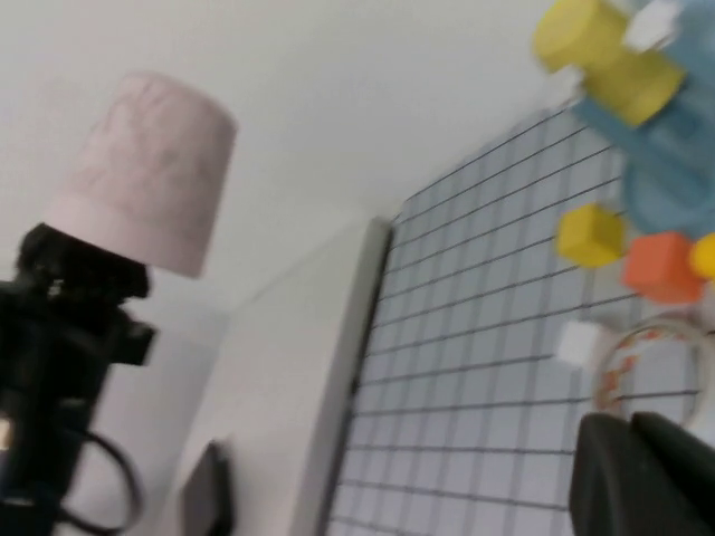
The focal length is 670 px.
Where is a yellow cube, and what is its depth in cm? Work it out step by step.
Pixel: (589, 240)
Endpoints: (590, 204), (590, 267)
Span in pixels = 267 - 204 = 63 px
True span: about 5.0 cm
Depth = focal length * true span / span in pixels = 670 * 5.0 / 63 = 53.2 cm
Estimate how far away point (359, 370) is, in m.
0.921
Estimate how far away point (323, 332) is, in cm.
99.4
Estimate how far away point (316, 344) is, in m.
0.997
